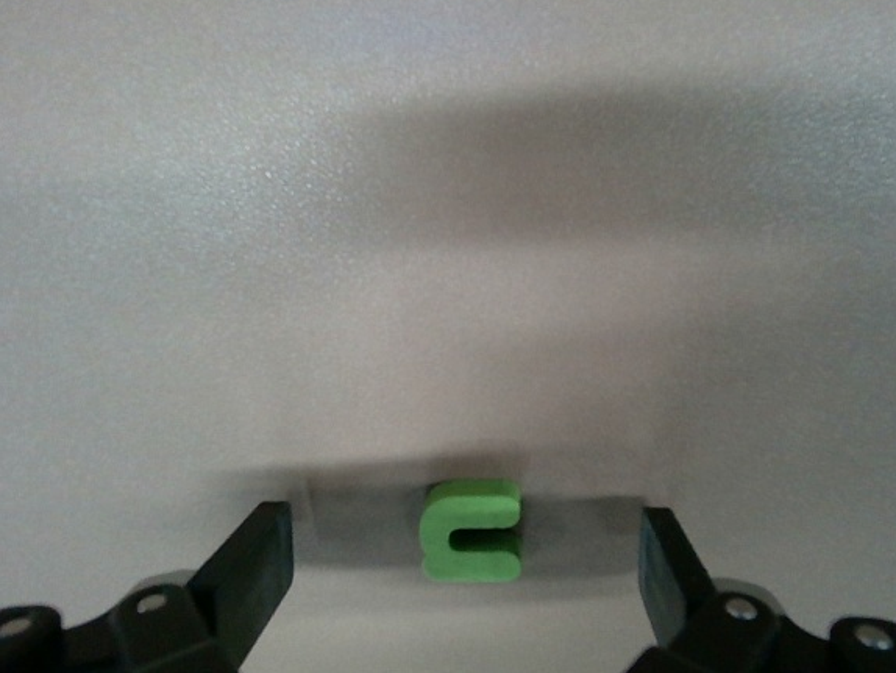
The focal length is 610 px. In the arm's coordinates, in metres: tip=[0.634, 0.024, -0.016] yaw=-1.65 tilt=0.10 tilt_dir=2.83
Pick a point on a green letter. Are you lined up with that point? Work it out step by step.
Green letter: at (467, 531)
Going straight down, the gripper lands at: (466, 536)
Offset right in the image ≈ 0.001 m
Offset up in the image ≈ 0.009 m
Image right, in the arm's axes = (cos(yaw), sin(yaw)) = (cos(-1.65), sin(-1.65)) = (-0.079, -0.997)
Image up, in the arm's axes = (-sin(yaw), cos(yaw)) = (0.997, -0.079)
Move = offset right · image right + offset up · image up = 0.001 · (-0.079, -0.997) + 0.009 · (0.997, -0.079) = (0.009, -0.002) m
New position = tip + move = (0.634, 0.024) + (0.009, -0.002) = (0.643, 0.022) m
Length of the move = √(0.009² + (-0.002)²) = 0.009 m
Lined up (within 0.02 m)? 0.009 < 0.02, so yes
